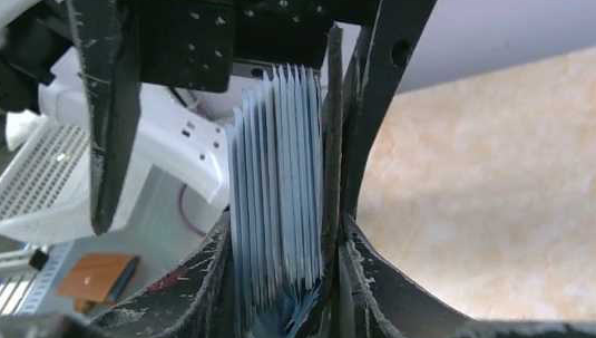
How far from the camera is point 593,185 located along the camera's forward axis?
461 millimetres

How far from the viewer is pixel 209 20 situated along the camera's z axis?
0.623ft

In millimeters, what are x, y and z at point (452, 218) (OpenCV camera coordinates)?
(164, 52, 508)

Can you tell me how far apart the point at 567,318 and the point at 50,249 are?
2.428 feet

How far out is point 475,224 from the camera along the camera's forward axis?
0.490m

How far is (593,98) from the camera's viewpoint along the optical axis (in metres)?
0.529

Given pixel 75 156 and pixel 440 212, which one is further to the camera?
pixel 75 156

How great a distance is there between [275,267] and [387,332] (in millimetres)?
54

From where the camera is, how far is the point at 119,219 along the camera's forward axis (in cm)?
74.0

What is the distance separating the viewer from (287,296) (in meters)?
0.114

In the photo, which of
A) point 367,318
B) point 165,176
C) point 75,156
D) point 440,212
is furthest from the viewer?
point 75,156

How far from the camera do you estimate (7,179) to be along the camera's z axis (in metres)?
0.805

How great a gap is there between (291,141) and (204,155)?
1.101ft

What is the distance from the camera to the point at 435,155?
0.578 metres

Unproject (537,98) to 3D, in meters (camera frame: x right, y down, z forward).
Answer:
(0.285, -0.083, 0.564)

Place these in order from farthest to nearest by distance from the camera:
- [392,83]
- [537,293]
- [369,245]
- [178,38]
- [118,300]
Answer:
[118,300]
[537,293]
[178,38]
[392,83]
[369,245]

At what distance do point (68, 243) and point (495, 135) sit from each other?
0.660 m

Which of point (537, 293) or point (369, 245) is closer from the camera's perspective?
point (369, 245)

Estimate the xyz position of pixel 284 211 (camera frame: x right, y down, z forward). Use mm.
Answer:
(-3, 10, 114)

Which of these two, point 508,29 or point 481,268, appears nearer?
point 481,268

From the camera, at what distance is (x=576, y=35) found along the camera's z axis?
2.046 feet

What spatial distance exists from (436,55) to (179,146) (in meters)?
0.427

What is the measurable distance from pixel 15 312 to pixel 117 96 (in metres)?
0.700
